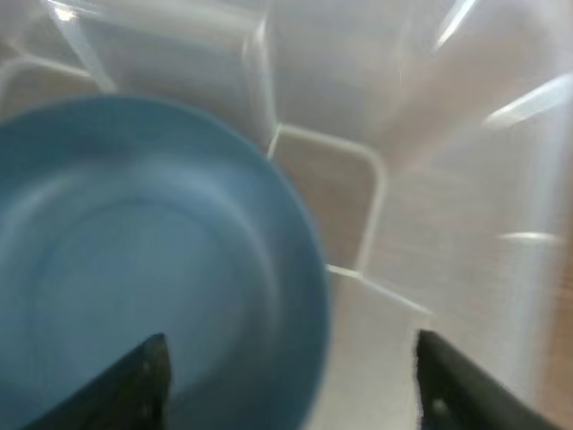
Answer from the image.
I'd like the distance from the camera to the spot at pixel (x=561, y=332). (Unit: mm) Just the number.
227
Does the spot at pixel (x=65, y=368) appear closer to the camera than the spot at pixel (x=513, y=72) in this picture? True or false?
true
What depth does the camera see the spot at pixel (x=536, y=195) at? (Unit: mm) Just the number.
238
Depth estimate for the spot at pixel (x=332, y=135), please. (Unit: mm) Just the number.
235
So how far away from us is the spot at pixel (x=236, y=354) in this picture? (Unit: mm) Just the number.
215
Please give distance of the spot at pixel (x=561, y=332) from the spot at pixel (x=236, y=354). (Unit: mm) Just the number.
190
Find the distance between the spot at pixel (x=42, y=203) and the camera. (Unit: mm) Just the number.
220
